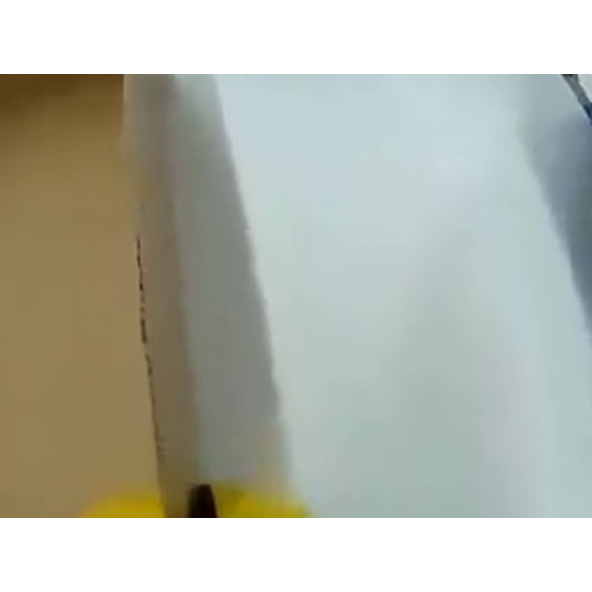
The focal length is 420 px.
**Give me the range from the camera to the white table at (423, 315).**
16.6 centimeters

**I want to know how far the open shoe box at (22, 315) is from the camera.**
14.7 centimeters

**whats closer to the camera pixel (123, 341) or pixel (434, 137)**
Pixel (123, 341)

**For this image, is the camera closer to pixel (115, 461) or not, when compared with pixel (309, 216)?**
Yes

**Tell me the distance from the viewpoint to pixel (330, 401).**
15.2 centimeters

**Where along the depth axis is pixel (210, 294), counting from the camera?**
15.8 centimeters

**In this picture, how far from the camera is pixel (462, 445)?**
15.2 centimeters

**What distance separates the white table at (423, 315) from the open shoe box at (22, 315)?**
16.4 centimeters

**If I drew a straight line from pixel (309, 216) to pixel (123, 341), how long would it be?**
9.0 centimeters

